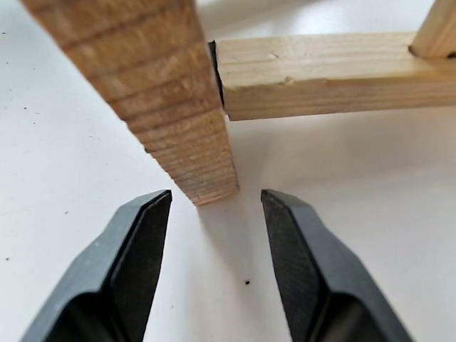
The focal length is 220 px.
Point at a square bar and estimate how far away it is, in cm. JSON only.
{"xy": [320, 75], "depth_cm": 9.4}
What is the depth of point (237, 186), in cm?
11.4
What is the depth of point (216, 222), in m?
0.12
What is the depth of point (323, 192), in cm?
11.6
